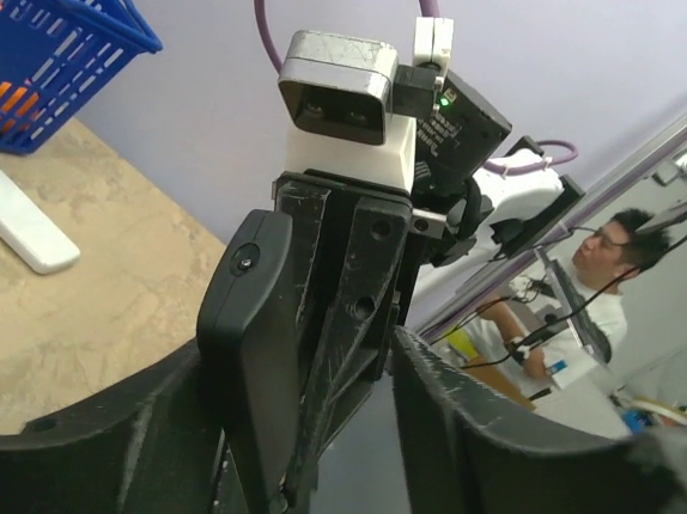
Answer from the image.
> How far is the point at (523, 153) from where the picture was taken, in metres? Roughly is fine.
0.49 m
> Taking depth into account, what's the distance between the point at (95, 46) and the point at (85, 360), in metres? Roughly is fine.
0.31 m
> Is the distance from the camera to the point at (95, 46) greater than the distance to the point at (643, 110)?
No
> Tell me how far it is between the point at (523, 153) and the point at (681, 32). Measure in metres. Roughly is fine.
0.41 m
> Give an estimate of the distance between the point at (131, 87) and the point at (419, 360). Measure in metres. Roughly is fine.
0.73 m
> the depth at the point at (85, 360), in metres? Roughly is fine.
0.42 m
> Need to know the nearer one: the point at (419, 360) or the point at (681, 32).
The point at (419, 360)
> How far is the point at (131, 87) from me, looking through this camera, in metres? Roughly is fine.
0.70 m
